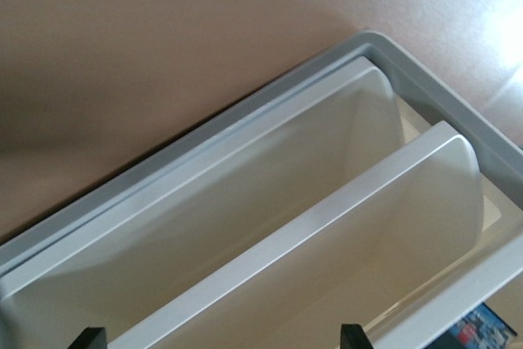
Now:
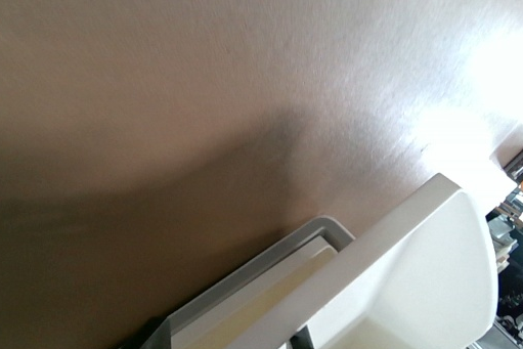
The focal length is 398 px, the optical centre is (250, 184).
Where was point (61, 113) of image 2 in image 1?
out of view
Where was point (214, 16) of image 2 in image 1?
out of view
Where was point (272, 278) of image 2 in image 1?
[296, 108]
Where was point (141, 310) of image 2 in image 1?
[119, 134]
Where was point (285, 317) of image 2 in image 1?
moved
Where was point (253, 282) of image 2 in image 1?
[270, 113]
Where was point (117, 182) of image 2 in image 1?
out of view
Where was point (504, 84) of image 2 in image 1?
out of view
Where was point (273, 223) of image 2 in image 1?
[294, 24]
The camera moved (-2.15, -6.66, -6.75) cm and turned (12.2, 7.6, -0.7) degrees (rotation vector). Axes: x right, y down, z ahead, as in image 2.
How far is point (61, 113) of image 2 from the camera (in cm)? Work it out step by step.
In image 1: out of view, so can't triangulate
Estimated depth ≈ 12.6 cm
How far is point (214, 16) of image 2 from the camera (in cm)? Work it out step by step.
In image 1: out of view, so can't triangulate
Estimated depth ≈ 13.5 cm
